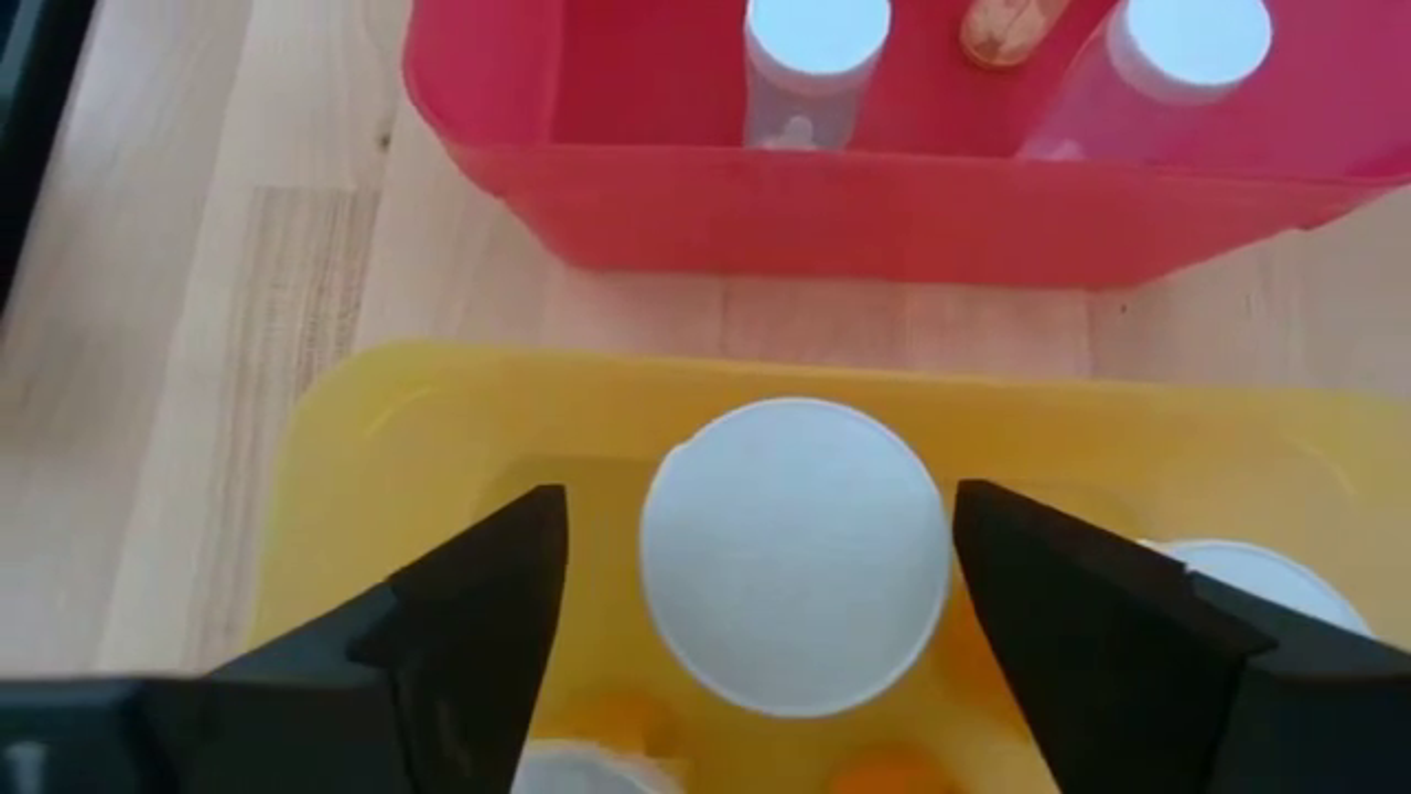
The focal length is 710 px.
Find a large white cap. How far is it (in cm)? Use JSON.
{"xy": [796, 554], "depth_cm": 10.1}
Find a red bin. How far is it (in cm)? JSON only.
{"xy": [882, 188], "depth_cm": 12.8}
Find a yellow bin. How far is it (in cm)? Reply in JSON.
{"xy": [444, 420], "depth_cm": 13.4}
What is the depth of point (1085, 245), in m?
0.15
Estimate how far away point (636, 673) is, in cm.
16.1
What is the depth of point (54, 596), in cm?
16.7
